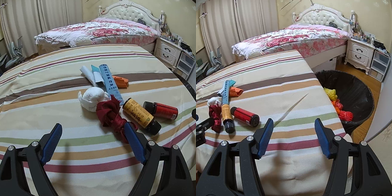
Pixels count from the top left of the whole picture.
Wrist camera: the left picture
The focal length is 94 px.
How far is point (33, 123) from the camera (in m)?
0.14
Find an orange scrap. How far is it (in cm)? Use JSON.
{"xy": [120, 81], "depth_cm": 18.2}
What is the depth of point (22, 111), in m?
0.16
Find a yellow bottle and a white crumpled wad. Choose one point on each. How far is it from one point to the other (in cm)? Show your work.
Yellow bottle: at (139, 115), depth ≈ 12.5 cm
White crumpled wad: at (93, 98), depth ≈ 13.5 cm
Gap in the image plane ≈ 7.2 cm
Depth gap = 13.5 - 12.5 = 1.0 cm
Distance = √(gap in the image plane² + depth gap²) = √(7.2² + 1.0²) = 7.3 cm
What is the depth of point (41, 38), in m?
1.04
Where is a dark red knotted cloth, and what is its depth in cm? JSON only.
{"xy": [111, 114], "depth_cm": 12.5}
